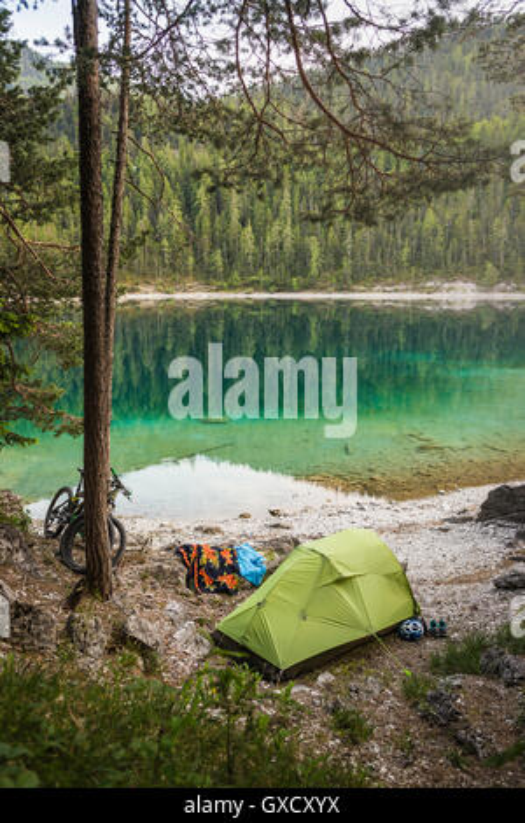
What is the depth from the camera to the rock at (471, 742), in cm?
454.7
